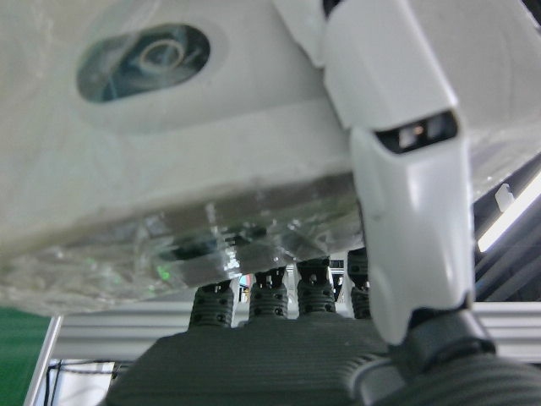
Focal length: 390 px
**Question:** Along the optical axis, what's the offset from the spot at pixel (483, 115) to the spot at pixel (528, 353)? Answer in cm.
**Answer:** 30.0 centimetres

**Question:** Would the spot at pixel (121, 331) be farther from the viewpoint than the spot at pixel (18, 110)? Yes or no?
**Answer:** Yes

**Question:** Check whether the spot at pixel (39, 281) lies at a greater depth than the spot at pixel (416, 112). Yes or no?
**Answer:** Yes

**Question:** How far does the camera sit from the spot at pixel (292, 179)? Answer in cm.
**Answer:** 14.0 centimetres

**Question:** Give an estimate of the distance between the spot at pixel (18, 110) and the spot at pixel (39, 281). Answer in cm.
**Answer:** 7.9 centimetres

